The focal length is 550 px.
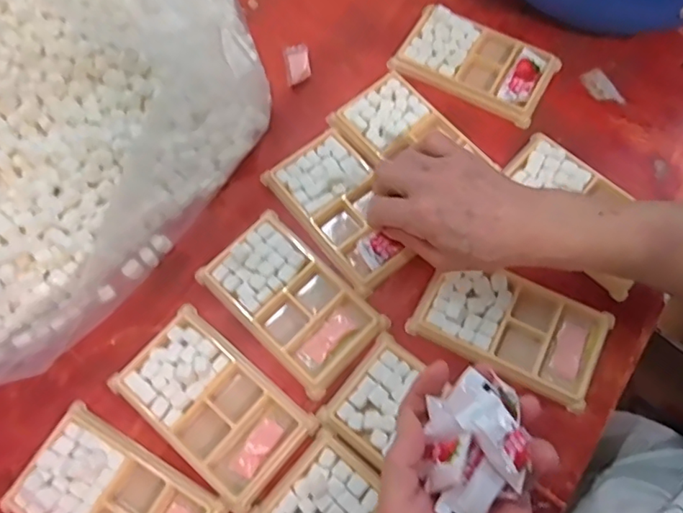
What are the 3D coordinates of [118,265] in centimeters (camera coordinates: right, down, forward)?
(-17.5, 0.7, 44.5)

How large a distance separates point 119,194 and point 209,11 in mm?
184

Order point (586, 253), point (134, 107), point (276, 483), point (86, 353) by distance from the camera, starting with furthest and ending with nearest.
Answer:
point (134, 107) → point (86, 353) → point (276, 483) → point (586, 253)

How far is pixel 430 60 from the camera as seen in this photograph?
0.499 metres

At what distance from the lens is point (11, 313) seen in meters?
0.434

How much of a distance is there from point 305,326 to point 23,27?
34.2 centimetres

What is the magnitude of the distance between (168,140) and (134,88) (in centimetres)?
6.5

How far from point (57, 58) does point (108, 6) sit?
0.062 metres

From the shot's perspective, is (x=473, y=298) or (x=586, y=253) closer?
(x=586, y=253)

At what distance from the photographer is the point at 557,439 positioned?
389mm

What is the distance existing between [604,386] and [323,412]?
0.208m

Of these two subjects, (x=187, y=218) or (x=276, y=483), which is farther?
(x=187, y=218)

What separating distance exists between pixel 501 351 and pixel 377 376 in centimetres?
9.4

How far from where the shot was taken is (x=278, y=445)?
39.6 cm

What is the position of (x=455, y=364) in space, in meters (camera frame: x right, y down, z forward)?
(0.086, 0.082, 0.413)

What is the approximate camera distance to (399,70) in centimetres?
50.6

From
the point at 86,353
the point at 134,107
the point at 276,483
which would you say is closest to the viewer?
the point at 276,483

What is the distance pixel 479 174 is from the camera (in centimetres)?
38.0

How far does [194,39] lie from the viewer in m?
0.476

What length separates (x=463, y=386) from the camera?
0.319 meters

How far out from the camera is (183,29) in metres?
0.474

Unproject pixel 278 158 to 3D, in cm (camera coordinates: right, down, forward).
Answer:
(-5.5, -8.6, 48.9)

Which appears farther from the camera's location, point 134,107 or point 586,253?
point 134,107
